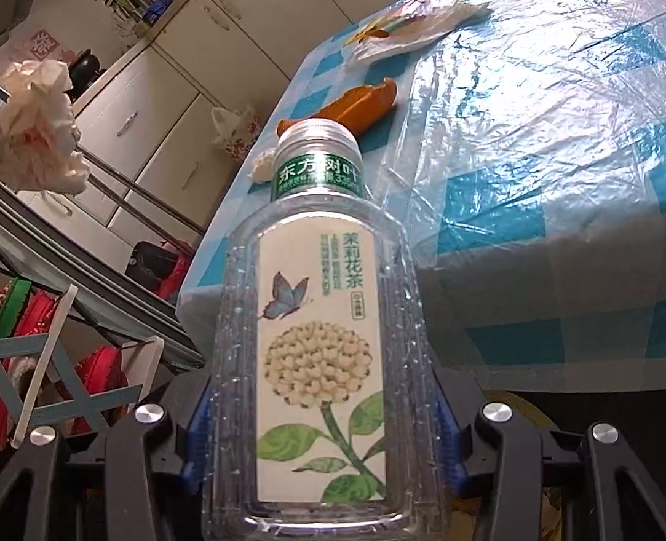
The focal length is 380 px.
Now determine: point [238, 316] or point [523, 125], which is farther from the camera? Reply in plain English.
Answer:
Depth comparison of point [238, 316] and point [523, 125]: the farther is point [523, 125].
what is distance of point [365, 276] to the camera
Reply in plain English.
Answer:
The camera is separated from point [365, 276] by 9.7 cm.
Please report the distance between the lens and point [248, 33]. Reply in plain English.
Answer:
The distance between the lens and point [248, 33] is 121.0 cm.
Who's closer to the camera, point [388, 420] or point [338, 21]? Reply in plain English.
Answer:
Comparing how far point [388, 420] and point [338, 21] are from the camera, the nearer is point [388, 420].
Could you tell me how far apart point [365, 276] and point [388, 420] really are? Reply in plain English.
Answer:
The straight-line distance between point [365, 276] and point [388, 420] is 3.7 cm.
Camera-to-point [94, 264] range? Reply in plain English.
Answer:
In camera coordinates, point [94, 264] has a depth of 62.6 cm.
